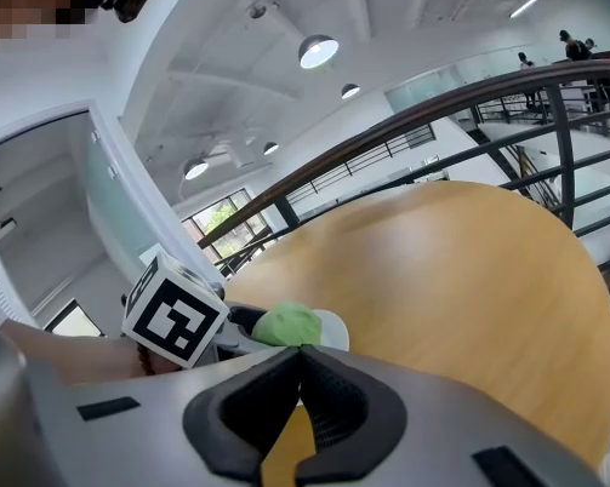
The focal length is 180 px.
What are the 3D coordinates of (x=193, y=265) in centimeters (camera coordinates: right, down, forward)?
(-79.7, 15.5, 117.5)

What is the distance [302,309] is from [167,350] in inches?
6.11

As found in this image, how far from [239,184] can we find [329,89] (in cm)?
429.4

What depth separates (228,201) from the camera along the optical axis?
5.807 metres

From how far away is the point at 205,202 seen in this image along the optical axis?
470.1cm

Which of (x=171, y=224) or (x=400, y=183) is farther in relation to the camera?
(x=171, y=224)

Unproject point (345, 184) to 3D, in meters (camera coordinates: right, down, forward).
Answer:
(1.366, -2.019, 6.043)

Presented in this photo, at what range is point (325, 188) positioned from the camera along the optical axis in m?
6.289

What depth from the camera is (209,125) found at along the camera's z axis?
3.874 metres

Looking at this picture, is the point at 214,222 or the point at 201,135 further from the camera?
the point at 214,222

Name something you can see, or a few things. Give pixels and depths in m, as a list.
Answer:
- cabbage [286,326]: 0.203 m

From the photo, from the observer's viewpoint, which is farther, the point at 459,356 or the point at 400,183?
the point at 400,183

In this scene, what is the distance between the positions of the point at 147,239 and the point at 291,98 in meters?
6.213

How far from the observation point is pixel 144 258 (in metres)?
1.319

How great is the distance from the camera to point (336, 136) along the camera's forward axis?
5870 millimetres

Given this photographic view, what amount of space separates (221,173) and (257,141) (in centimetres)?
190.2

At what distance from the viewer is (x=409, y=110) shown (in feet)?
1.803

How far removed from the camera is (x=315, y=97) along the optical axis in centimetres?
508.3
